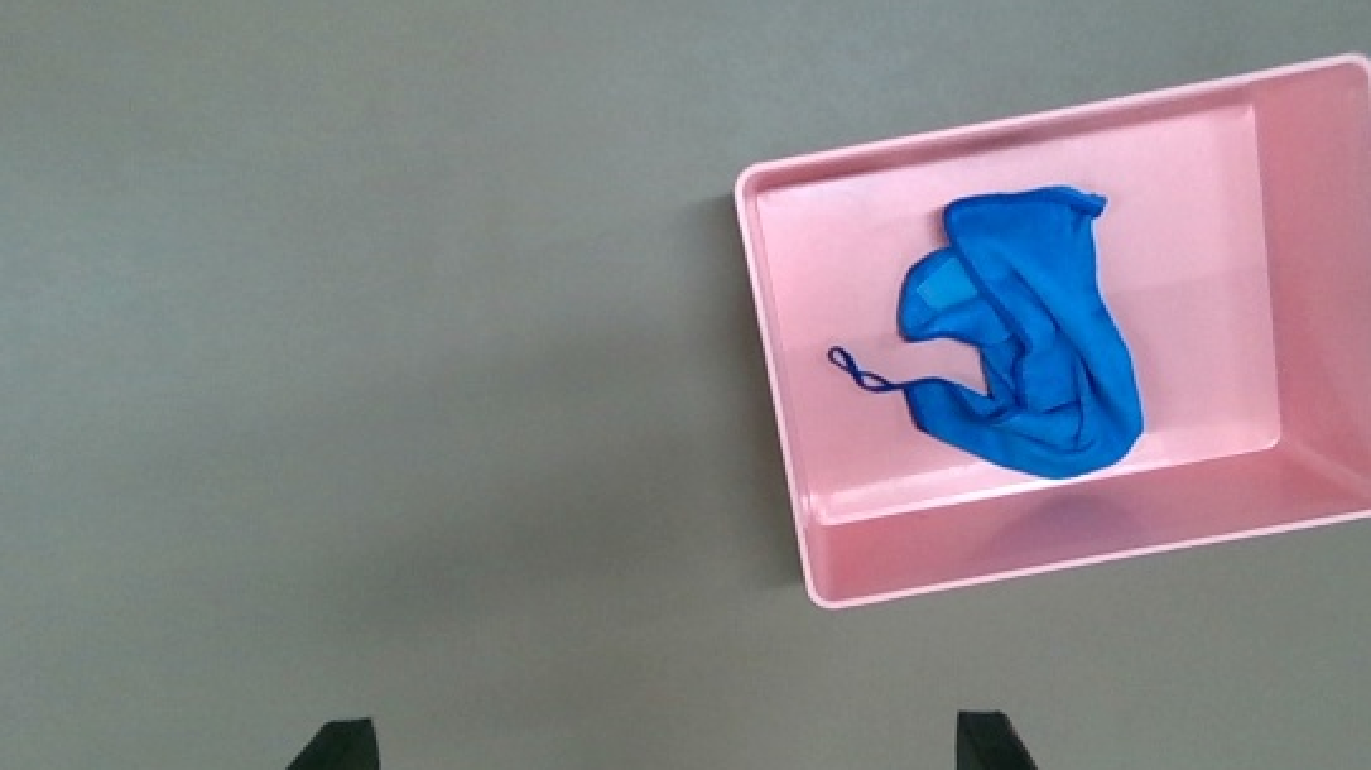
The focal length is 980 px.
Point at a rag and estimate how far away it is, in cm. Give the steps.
Position in the image: (1033, 359)
Edge pixels: (954, 202), (1002, 465)
Apparent span = √((1002 − 954)² + (465 − 202)²) = 267 px
Real span ≈ 16.2 cm
Depth = focal length × real span ÷ apparent span = 980 × 16.2 ÷ 267 = 59.5 cm
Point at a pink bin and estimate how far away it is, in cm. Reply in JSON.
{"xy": [1336, 299], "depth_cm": 53.4}
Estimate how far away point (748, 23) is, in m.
0.567
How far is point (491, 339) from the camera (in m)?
0.606
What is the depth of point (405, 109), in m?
0.580
